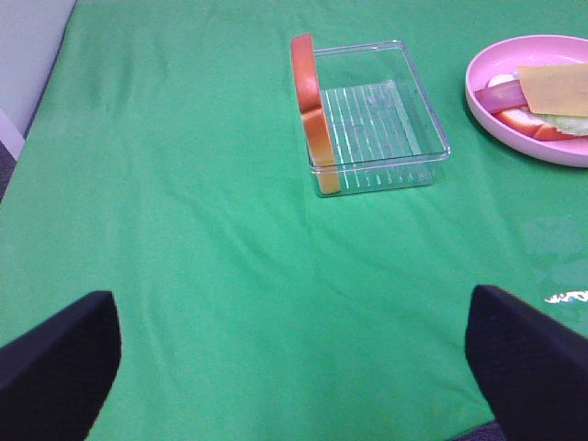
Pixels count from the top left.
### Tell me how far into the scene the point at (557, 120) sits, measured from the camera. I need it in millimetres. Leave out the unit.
466

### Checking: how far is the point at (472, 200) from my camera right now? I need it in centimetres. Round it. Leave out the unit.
45

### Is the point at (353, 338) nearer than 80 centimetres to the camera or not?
yes

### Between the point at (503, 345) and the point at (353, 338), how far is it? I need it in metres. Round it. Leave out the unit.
0.27

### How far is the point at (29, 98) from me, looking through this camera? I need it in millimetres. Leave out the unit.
583

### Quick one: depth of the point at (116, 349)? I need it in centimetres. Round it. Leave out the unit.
12

